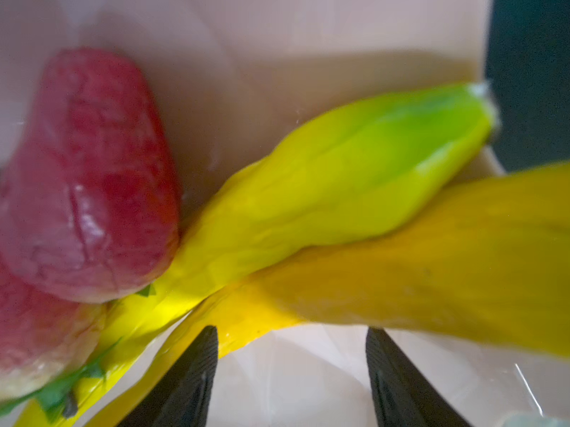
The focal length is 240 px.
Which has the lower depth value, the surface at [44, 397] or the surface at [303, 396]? The surface at [44, 397].
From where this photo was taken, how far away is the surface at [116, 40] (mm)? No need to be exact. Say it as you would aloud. Sixty millimetres.
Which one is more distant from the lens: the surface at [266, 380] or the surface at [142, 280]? The surface at [266, 380].
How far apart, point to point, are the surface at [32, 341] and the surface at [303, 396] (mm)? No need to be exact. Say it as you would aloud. One hundred twenty millimetres.
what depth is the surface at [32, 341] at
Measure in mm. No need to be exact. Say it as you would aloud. Seventy-four millimetres.
